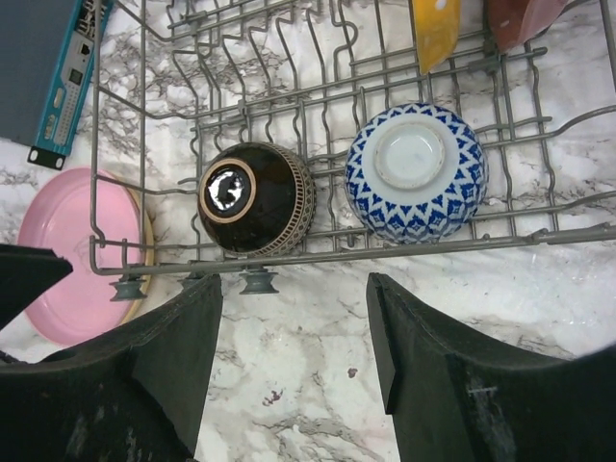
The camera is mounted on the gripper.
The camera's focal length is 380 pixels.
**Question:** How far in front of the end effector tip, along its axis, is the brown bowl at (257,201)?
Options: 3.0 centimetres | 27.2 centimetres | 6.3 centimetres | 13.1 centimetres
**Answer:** 13.1 centimetres

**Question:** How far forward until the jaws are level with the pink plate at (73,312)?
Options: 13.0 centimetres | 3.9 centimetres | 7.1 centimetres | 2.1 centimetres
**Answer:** 13.0 centimetres

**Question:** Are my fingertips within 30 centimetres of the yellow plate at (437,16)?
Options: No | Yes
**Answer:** Yes

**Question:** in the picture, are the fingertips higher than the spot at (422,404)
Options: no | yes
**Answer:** yes

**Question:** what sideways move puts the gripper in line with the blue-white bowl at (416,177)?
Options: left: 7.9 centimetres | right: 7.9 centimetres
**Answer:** right: 7.9 centimetres

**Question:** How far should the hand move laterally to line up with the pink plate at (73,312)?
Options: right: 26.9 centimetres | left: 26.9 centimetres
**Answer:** left: 26.9 centimetres

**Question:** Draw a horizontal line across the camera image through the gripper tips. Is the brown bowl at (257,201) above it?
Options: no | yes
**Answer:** yes

